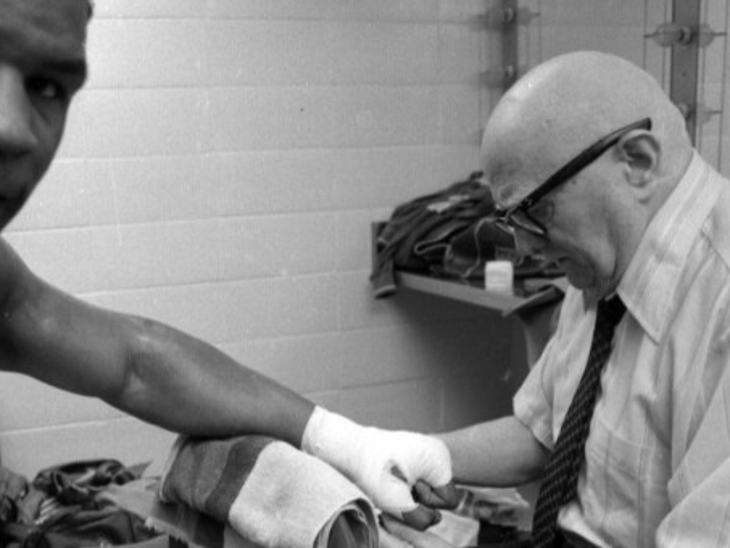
### How long is the older man's eyeglasses @ (x=555, y=182) please? Give it in mm. Reply in plain English.
The longest measurement of the older man's eyeglasses @ (x=555, y=182) is around 181 millimetres.

### Camera distance of the older man's eyeglasses @ (x=555, y=182)? Give it in mm. Reply in plain English.
The older man's eyeglasses @ (x=555, y=182) has a depth from the camera of 858 millimetres.

